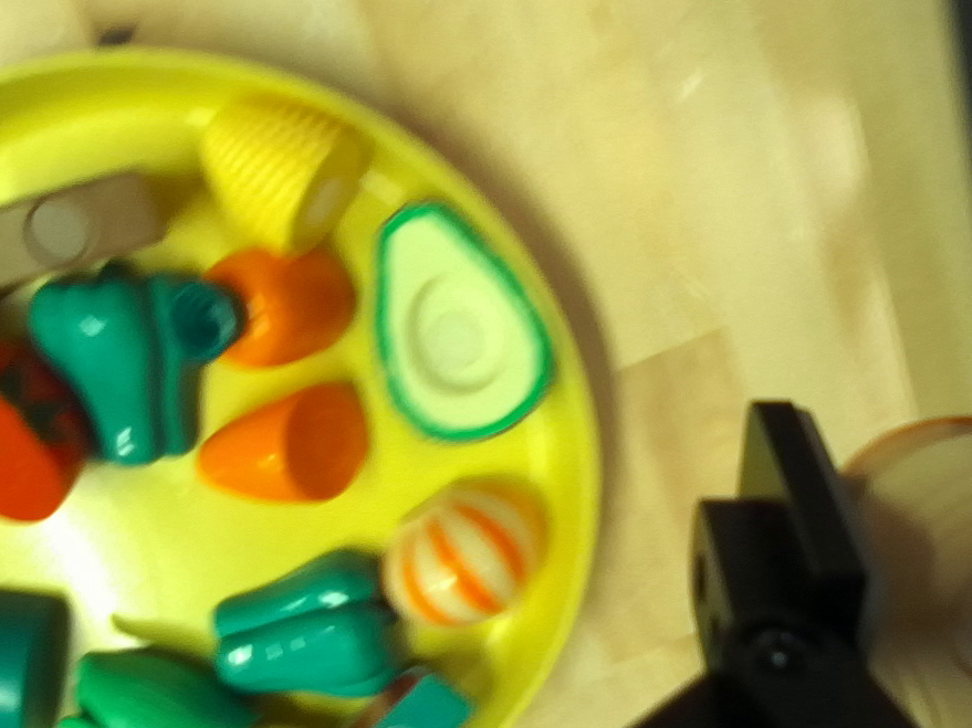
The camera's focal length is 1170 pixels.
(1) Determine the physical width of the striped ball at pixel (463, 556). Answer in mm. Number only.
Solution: 48
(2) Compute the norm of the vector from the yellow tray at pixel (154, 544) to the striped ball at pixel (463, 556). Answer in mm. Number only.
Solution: 101
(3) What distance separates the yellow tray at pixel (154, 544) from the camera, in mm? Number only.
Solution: 371
